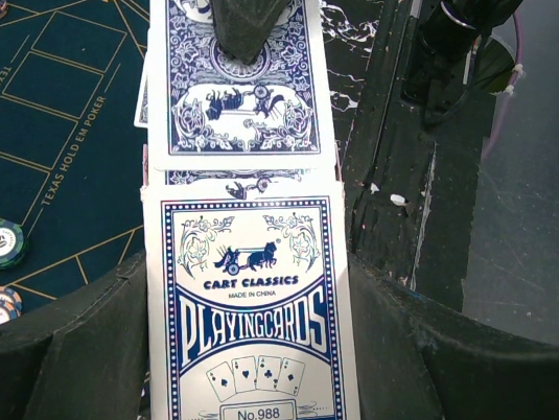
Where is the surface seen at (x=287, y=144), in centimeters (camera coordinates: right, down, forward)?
(0.3, -2.2, 13.8)

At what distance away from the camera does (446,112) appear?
493 millimetres

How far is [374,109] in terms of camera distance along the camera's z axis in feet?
1.61

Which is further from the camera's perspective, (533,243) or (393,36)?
(393,36)

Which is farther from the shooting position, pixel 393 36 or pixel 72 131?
pixel 393 36

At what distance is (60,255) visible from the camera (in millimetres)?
374

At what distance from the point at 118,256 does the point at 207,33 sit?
0.958 feet

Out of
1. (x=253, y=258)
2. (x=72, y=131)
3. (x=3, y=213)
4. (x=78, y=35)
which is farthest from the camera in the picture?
(x=78, y=35)

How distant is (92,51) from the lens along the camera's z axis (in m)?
0.45

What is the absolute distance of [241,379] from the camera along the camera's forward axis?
12.1 centimetres

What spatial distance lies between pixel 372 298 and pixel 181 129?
0.08m

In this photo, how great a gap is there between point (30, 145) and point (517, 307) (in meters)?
0.53

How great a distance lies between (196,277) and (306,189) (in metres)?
0.04

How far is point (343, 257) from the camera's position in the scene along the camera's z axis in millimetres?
134

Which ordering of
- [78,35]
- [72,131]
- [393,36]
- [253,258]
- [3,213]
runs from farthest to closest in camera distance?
[393,36], [78,35], [72,131], [3,213], [253,258]

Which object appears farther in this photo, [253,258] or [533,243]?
[533,243]

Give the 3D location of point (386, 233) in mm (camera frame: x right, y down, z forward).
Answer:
(113, 25, 442)

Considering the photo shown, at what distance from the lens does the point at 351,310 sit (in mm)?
130

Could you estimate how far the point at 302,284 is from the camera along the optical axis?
0.13 metres

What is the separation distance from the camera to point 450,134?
492mm

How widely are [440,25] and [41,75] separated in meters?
0.46

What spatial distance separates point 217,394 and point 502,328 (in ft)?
1.39

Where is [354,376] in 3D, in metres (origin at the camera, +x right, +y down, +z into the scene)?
(0.006, 0.013, 0.033)
